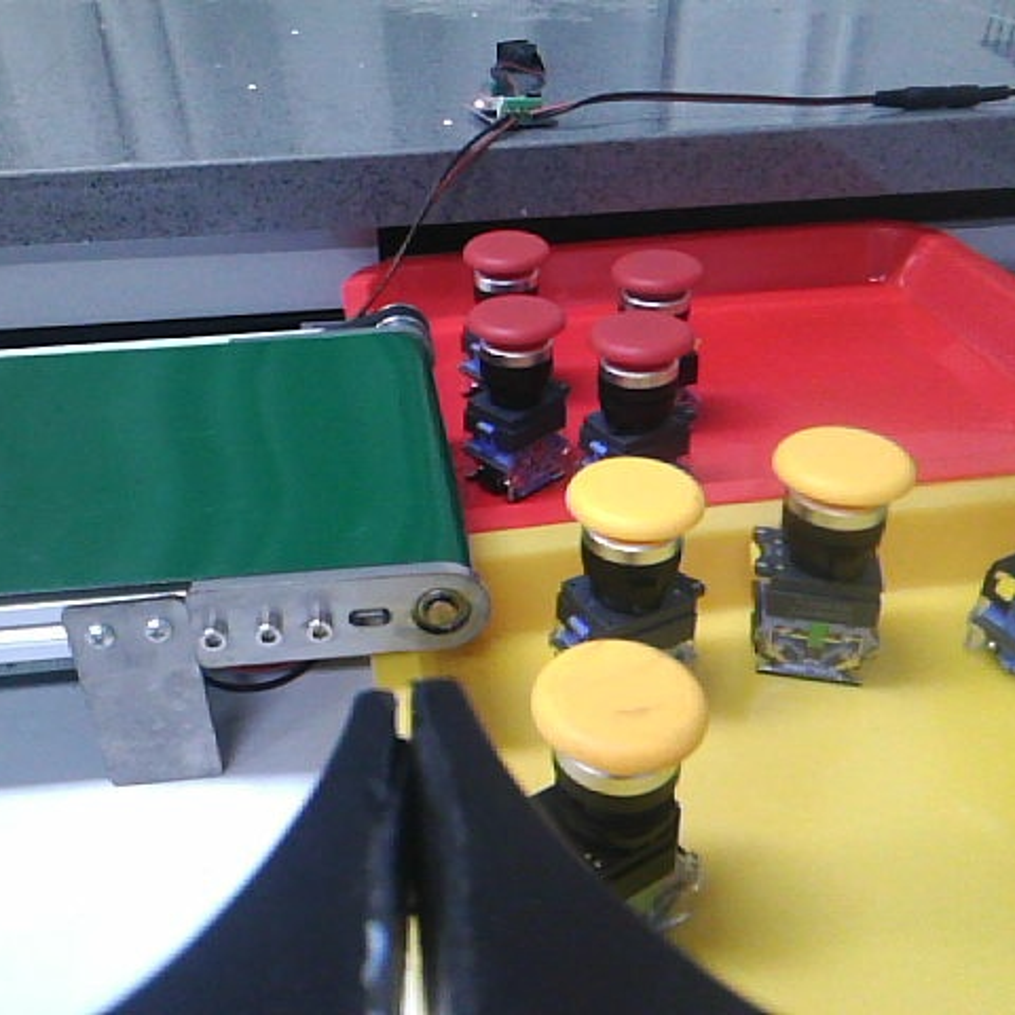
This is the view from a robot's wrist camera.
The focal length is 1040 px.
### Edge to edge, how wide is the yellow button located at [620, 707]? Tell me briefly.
The physical width of the yellow button located at [620, 707] comes out to 3.7cm.

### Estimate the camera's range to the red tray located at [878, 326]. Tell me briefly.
The distance between the lens and the red tray located at [878, 326] is 54.5cm.

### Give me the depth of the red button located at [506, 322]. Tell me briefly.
The red button located at [506, 322] is at a depth of 39.4cm.

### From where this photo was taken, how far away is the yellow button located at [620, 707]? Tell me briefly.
The yellow button located at [620, 707] lies at roughly 22.5cm from the camera.

